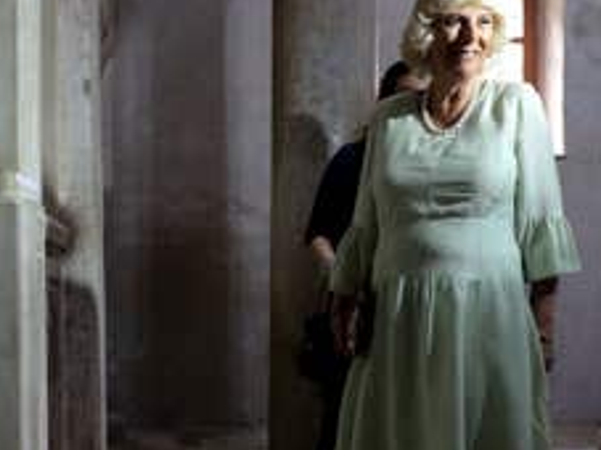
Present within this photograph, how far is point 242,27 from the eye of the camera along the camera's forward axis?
6008 millimetres

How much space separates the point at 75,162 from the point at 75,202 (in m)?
0.17

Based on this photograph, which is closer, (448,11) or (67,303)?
(448,11)

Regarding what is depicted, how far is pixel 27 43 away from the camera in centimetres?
228

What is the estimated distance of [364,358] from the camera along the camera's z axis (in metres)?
2.17

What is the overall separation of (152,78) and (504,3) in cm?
402

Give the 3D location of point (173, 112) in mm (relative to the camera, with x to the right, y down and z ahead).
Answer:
(-917, -779, 5880)

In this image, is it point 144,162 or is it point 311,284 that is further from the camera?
point 144,162

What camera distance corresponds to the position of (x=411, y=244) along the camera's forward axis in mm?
2093

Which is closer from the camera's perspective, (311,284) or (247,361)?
(311,284)

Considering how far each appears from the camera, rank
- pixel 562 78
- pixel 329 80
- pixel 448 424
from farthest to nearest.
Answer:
pixel 562 78 > pixel 329 80 > pixel 448 424

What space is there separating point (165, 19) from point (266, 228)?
1617 mm

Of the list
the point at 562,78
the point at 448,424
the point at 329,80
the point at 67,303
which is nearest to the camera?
the point at 448,424

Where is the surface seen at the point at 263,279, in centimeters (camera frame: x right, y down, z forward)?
(-29, 39, 593)

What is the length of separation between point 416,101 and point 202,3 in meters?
4.03

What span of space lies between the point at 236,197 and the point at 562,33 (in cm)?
259

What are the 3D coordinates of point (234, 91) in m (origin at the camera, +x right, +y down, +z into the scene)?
(-0.50, -0.92, 5.96)

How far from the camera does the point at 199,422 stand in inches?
226

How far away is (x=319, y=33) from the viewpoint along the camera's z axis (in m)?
4.07

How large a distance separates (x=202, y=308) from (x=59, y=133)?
2.68 metres

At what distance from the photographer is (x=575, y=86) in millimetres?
6552

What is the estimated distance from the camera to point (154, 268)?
5.78m

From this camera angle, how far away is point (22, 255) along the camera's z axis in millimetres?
2165
